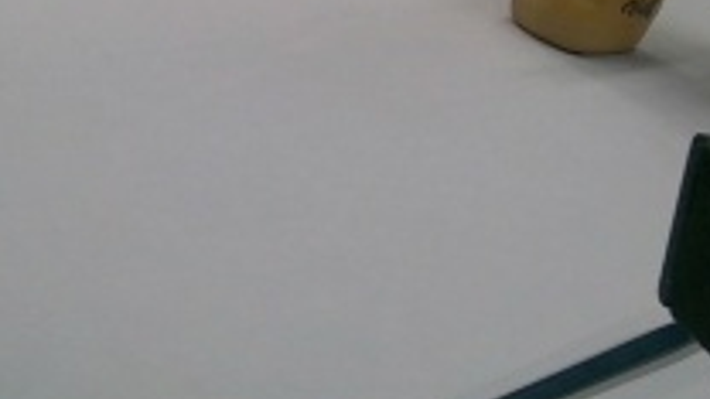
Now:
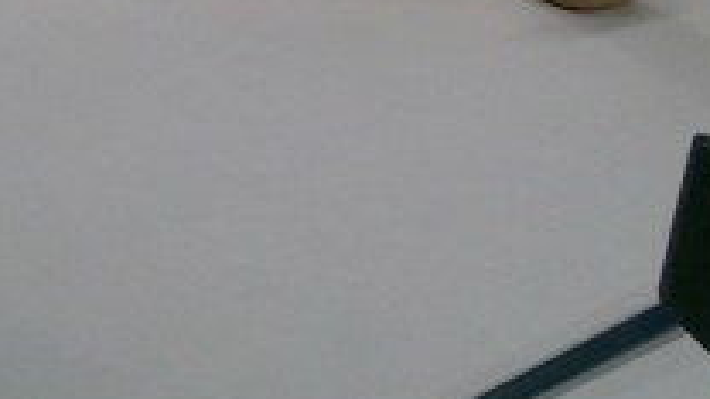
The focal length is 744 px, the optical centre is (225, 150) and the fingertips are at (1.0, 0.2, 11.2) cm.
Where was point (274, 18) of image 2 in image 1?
[288, 46]
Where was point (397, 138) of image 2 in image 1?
[404, 165]
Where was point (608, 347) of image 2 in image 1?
[610, 365]
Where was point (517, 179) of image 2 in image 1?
[520, 208]
